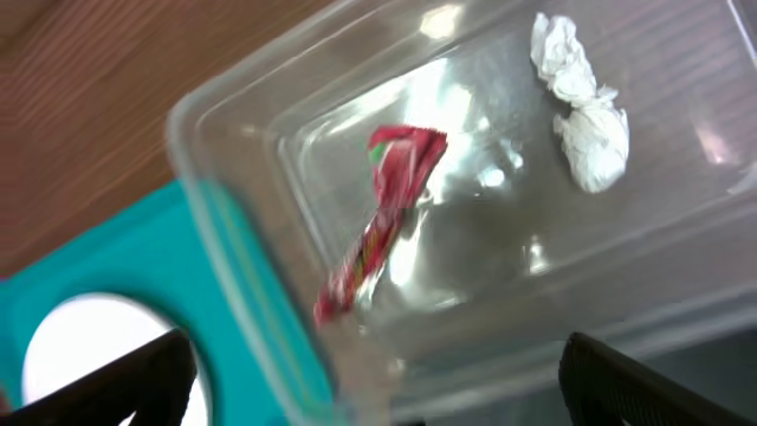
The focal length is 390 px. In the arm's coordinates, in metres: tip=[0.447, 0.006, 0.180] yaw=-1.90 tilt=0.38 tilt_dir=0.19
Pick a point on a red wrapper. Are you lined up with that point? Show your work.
Red wrapper: at (406, 148)
Spot straight below the gripper: (426, 235)
Offset right in the image: about -0.012 m
Offset up in the image: about 0.059 m
Image right, in the arm's axes = (cos(yaw), sin(yaw)) = (cos(-1.90), sin(-1.90)) = (-0.323, -0.946)
Image up, in the arm's axes = (-sin(yaw), cos(yaw)) = (0.946, -0.323)
Move = offset right * image right + offset up * image up = -0.012 * (-0.323, -0.946) + 0.059 * (0.946, -0.323) = (0.060, -0.008) m
Target = tip + move = (0.447, 0.006) + (0.060, -0.008) = (0.507, -0.002) m
Distance to move = sqrt(0.060^2 + (-0.008)^2) = 0.061 m
Lined up (within 0.02 m)? 0.061 >= 0.02, so no
